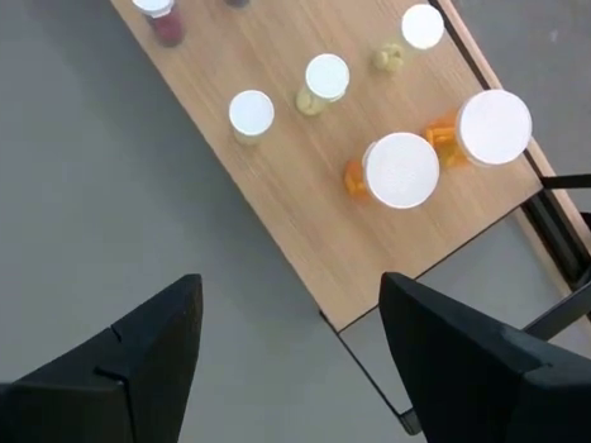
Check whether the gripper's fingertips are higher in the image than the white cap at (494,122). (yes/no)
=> no
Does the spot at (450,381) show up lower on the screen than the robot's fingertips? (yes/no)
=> yes
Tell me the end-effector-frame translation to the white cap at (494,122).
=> right 0.128 metres, then up 0.029 metres, then forward 0.155 metres
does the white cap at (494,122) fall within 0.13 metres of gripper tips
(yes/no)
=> no
